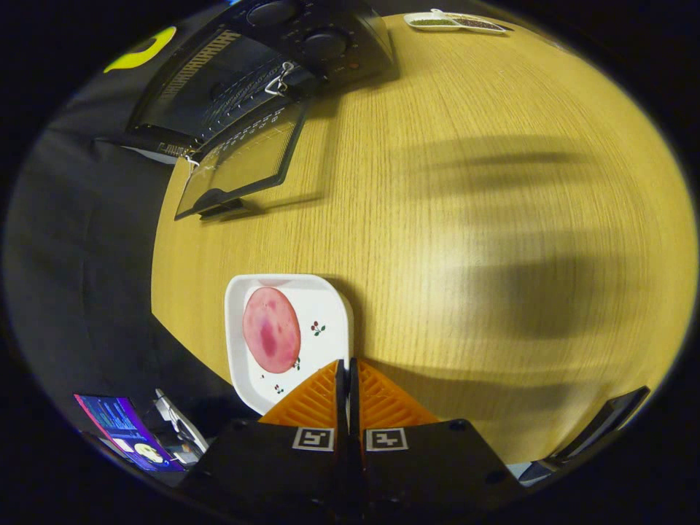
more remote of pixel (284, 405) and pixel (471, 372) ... pixel (471, 372)
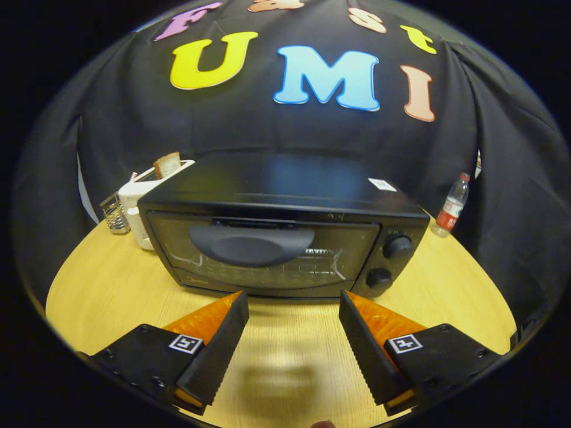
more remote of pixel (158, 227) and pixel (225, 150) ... pixel (225, 150)
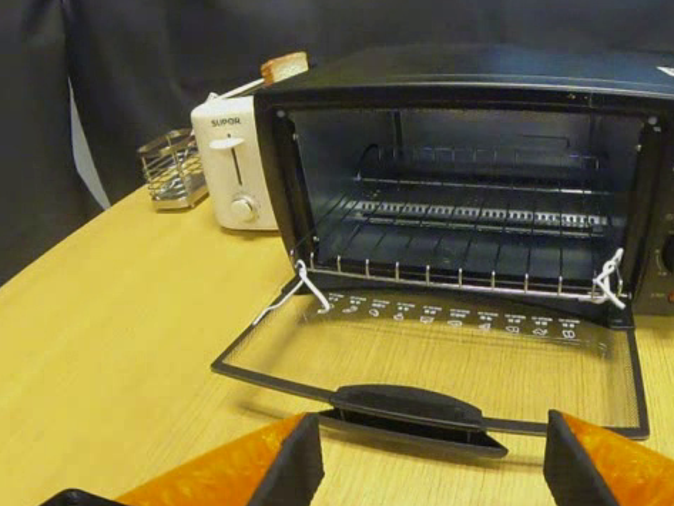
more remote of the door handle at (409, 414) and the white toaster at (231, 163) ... the white toaster
